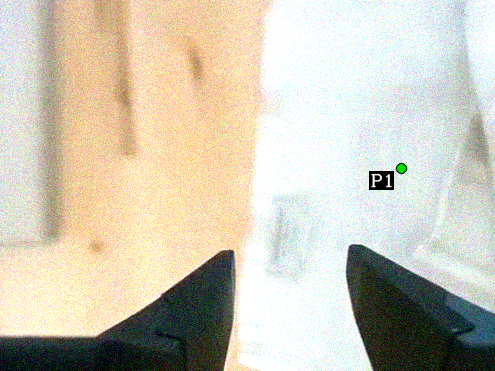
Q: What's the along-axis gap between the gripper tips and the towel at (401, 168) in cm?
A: 9.4 centimeters
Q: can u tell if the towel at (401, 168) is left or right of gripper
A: Right
